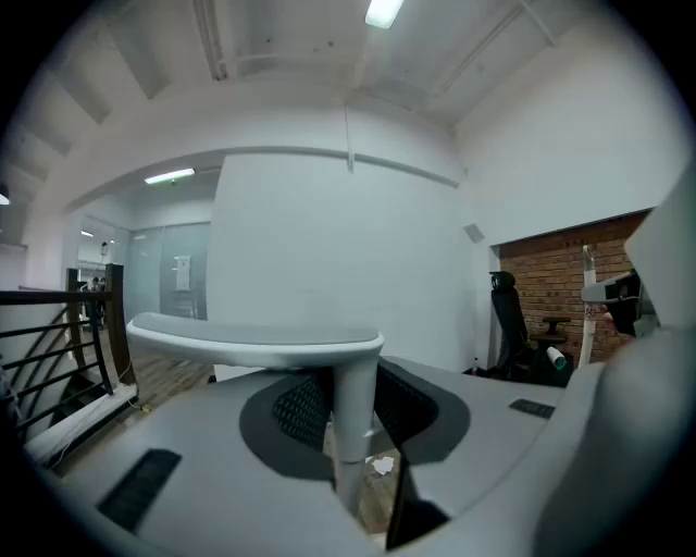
> the depth at pixel (310,287)? I need it in feet. Round it.
3 ft
> the depth at pixel (436,243)? I need it in feet. Round it.
4 ft
> the depth at pixel (427,195)? I need it in feet. Round it.
5 ft
